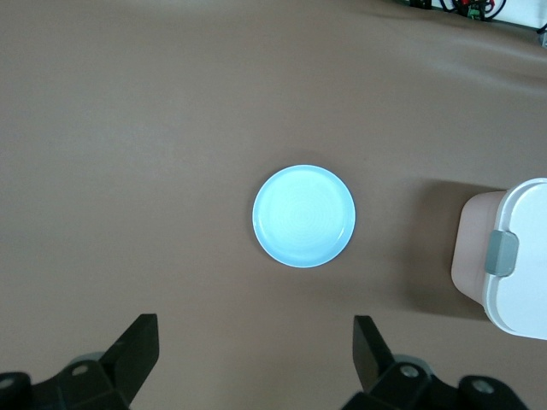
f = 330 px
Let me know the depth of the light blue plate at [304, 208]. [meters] It's 0.606 meters away.
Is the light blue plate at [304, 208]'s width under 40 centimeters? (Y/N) Y
